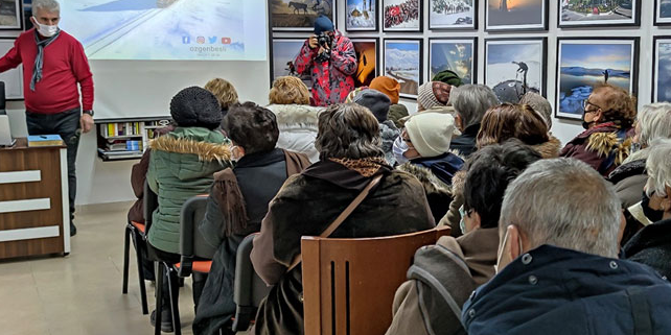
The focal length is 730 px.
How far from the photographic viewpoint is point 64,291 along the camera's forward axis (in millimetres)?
4751

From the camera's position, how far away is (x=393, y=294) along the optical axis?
7.23 feet

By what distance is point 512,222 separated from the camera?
148cm

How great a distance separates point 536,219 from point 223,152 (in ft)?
8.11

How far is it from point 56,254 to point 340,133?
3.79m

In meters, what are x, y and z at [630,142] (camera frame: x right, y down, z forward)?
(1.41, -0.12, 3.51)

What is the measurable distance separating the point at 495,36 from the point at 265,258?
4504mm

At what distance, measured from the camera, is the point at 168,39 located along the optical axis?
23.7 feet

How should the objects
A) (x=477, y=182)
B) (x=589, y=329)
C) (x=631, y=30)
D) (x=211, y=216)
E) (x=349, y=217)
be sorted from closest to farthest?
(x=589, y=329) → (x=477, y=182) → (x=349, y=217) → (x=211, y=216) → (x=631, y=30)

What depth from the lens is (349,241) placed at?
6.99ft

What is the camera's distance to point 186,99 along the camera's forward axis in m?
3.70

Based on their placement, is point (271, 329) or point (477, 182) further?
point (271, 329)

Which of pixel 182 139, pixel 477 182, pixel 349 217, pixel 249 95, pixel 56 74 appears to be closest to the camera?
pixel 477 182

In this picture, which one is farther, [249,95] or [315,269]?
[249,95]

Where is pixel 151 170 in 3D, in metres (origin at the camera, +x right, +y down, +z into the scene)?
(-0.98, 0.02, 3.87)

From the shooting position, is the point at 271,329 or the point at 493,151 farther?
the point at 271,329

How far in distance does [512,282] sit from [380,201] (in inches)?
43.1

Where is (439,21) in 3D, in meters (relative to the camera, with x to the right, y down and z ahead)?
(1.01, -1.43, 7.11)

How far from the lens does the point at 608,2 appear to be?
208 inches

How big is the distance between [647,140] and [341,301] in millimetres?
1797

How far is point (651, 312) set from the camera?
1.31m

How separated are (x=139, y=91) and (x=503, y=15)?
141 inches

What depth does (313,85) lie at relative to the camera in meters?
7.70
